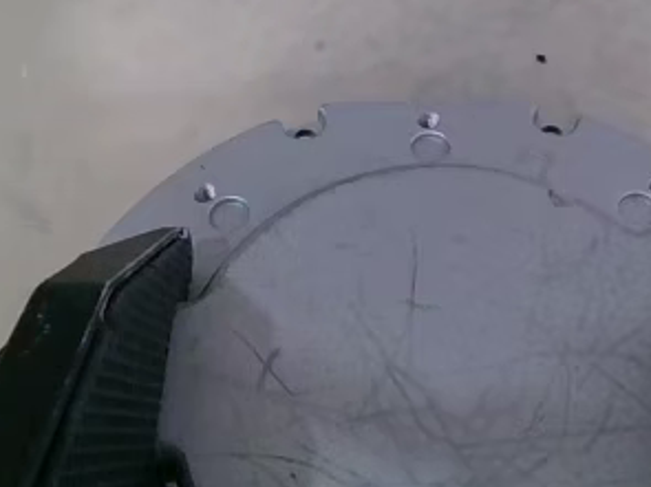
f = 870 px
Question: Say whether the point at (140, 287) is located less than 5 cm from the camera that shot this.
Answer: No.

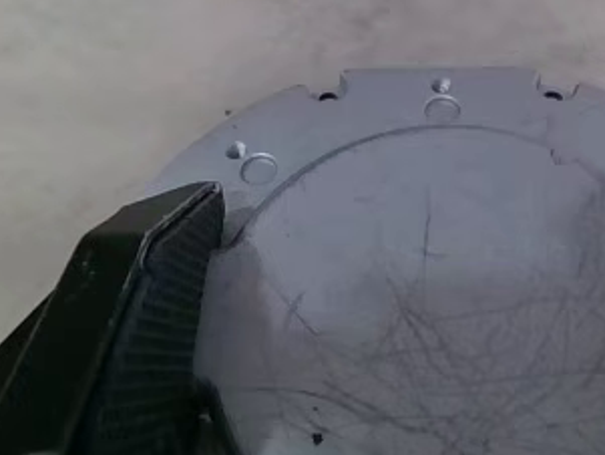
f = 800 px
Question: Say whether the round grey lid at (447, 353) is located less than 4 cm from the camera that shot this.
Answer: No.

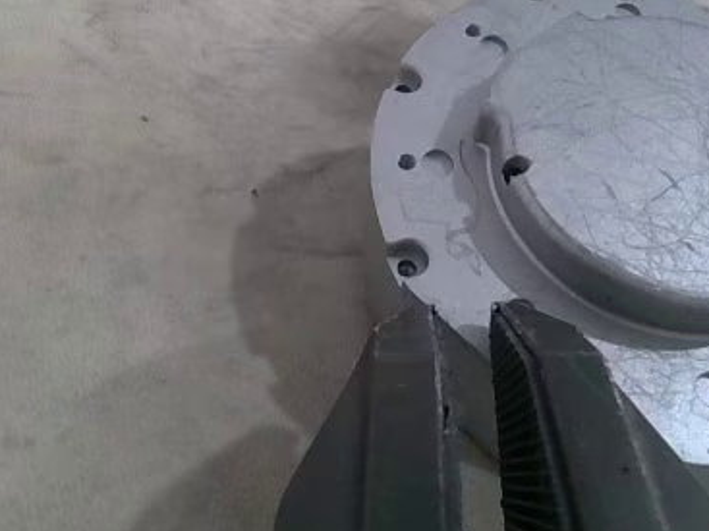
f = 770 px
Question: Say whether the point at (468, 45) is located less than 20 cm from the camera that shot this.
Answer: Yes.

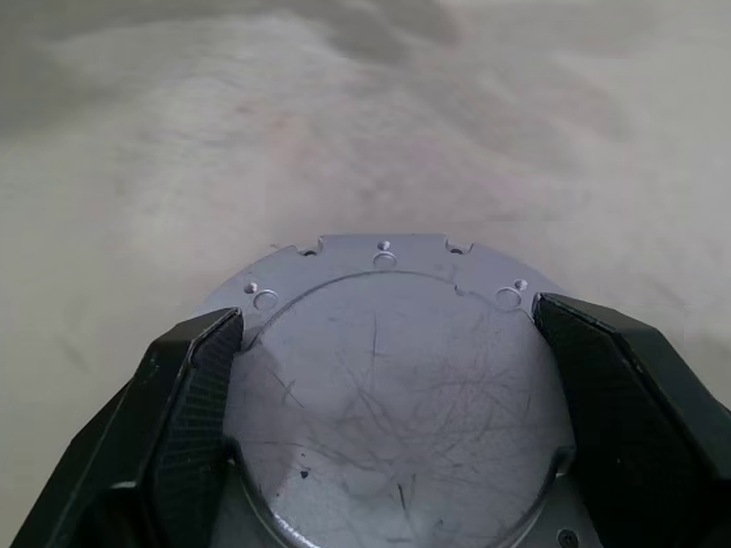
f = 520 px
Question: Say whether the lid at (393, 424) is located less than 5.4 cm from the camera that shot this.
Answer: No.

